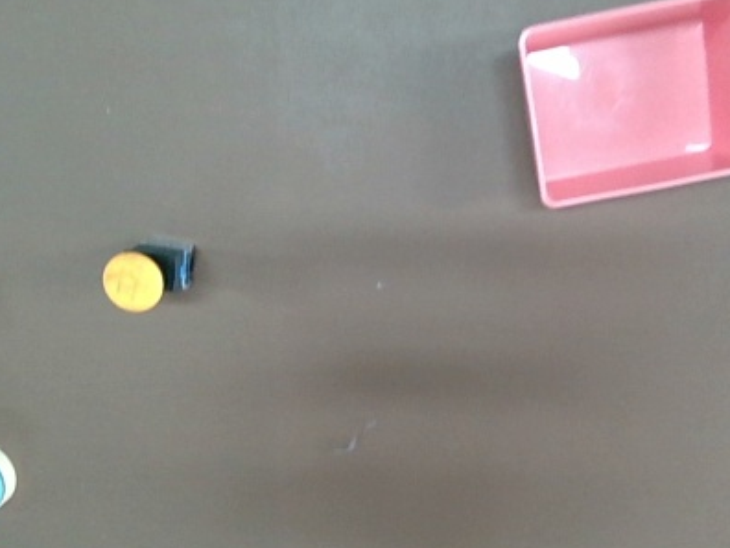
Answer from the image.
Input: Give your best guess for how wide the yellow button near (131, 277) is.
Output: About 0.038 meters across.
